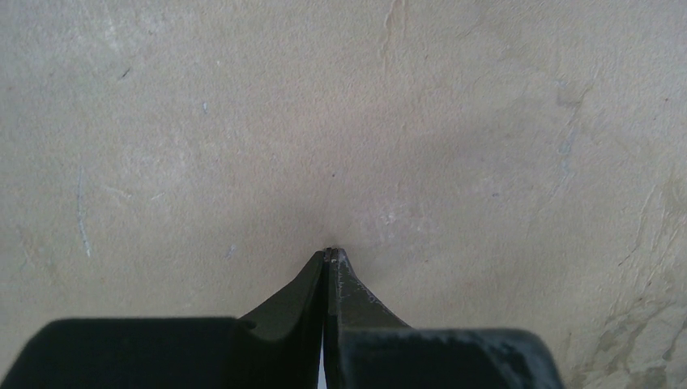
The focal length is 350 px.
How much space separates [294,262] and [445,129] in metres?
0.085

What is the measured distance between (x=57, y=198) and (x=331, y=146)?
108 mm

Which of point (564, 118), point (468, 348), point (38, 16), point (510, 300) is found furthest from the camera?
point (510, 300)

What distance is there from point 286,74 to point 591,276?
0.564ft

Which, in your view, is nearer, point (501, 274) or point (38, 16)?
point (38, 16)

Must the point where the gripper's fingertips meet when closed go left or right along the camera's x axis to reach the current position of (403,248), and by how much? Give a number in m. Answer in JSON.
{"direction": "right", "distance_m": 0.032}

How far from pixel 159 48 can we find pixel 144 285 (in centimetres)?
9.5

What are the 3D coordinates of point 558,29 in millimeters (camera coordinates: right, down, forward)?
(84, -67, 138)

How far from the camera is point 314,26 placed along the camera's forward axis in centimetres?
12.8

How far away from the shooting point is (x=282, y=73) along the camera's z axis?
13.1 cm

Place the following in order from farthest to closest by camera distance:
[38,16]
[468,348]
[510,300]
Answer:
[510,300]
[38,16]
[468,348]

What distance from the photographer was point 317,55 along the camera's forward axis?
13.1cm

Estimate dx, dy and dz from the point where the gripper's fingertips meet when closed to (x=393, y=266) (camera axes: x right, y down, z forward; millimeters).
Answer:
(28, 6, 8)

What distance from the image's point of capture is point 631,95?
0.487 ft

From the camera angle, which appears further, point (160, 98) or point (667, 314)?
point (667, 314)

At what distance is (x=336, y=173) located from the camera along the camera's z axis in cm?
14.3

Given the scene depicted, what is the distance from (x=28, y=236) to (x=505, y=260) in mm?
202

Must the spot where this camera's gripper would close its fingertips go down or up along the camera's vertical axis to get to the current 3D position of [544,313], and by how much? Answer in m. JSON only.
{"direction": "down", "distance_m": 0.034}

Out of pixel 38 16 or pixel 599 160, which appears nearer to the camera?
pixel 38 16

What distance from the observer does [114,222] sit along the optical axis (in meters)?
0.138

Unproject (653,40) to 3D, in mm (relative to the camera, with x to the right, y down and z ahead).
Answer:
(127, -65, 144)

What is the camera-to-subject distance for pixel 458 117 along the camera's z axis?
5.61 inches

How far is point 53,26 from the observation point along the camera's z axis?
0.119 meters

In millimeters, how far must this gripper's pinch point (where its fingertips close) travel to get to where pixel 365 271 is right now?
19

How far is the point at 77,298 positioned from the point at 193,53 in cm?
11.2

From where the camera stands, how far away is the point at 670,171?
16.0 cm

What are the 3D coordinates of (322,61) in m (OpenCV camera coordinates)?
(-0.010, -0.052, 0.131)
